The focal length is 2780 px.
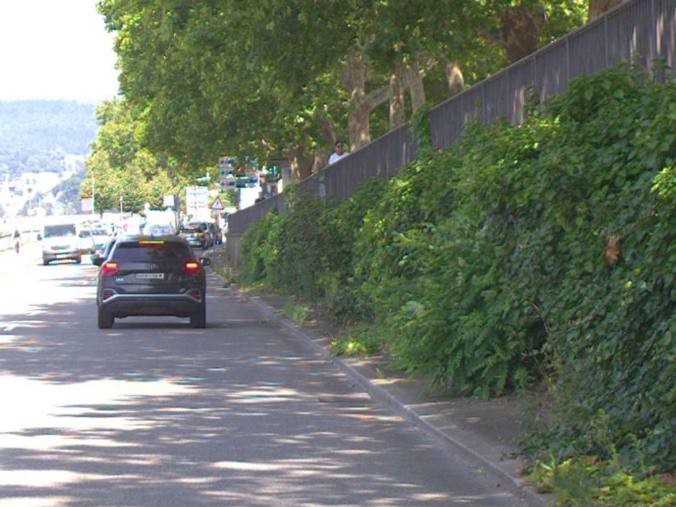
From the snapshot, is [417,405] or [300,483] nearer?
[300,483]

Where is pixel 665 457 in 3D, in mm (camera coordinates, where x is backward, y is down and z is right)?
(-14006, 1017, 1635)

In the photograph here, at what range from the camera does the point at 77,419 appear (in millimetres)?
19812

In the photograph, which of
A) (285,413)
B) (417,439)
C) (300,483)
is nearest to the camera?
(300,483)

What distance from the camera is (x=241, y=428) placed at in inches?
742

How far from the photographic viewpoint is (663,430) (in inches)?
588

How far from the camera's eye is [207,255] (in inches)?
1750

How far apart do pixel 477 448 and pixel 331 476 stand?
2.00m

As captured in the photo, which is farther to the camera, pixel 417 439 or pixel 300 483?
pixel 417 439

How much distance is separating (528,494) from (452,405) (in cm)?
621

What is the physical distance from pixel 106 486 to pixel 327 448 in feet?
8.93

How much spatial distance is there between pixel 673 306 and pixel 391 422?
436cm

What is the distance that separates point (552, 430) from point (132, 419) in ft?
13.4

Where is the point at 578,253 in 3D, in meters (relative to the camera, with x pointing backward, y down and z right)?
(-17.99, 0.00, 1.54)

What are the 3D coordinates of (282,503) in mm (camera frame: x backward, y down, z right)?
(-13774, 1230, -277)

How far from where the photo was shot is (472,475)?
1531cm

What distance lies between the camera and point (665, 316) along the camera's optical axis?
15.6 metres

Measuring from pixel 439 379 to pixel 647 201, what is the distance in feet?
24.9

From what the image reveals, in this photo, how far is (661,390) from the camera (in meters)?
14.5

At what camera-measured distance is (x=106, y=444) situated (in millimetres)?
17276

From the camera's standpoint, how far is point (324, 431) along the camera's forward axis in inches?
722

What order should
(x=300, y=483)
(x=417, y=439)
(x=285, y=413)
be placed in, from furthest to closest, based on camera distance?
(x=285, y=413) → (x=417, y=439) → (x=300, y=483)
